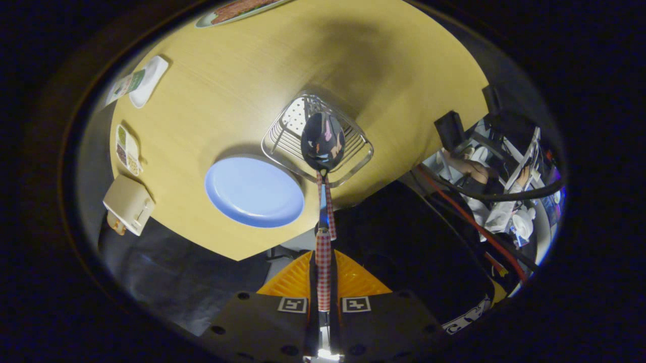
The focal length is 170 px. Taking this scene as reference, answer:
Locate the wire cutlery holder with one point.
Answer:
(288, 138)

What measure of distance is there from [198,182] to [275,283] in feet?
1.078

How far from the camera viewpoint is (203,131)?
0.210 metres

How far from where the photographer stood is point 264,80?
0.173 metres

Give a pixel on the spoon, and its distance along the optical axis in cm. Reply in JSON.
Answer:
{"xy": [323, 140], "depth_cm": 12.2}

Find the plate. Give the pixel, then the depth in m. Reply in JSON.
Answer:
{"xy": [252, 194], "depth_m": 0.306}

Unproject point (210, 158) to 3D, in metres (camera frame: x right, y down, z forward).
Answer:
(-0.217, -0.063, 0.248)

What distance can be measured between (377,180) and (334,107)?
17.6cm

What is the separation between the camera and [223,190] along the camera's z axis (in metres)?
0.291

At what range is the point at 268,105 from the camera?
0.201 metres

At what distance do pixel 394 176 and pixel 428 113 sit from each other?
0.502 ft

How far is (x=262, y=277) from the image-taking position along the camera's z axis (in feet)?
2.477

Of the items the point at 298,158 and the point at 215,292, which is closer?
the point at 298,158

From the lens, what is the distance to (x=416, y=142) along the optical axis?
0.250 metres

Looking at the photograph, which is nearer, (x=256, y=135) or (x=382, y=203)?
(x=256, y=135)

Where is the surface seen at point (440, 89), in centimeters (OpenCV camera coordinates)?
(19.1, -18.9, 17.6)

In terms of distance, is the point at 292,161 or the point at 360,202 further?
the point at 360,202

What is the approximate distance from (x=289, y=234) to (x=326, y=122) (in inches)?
14.46

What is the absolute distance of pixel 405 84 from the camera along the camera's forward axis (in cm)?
18.0

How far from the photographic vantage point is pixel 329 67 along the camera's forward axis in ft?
0.549
